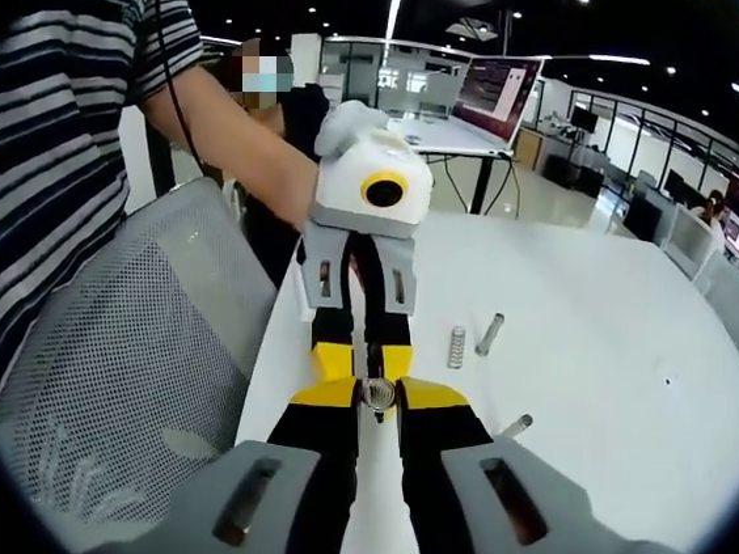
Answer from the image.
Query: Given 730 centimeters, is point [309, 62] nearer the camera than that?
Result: Yes.
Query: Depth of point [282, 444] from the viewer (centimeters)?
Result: Somewhere near 6.6 centimeters.
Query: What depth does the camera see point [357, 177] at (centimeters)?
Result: I'd say 15.3 centimeters.
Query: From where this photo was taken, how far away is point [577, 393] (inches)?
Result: Around 10.1 inches.
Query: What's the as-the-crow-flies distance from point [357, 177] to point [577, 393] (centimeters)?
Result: About 35.5 centimeters.
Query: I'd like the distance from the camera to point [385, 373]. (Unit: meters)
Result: Maybe 0.161 meters.
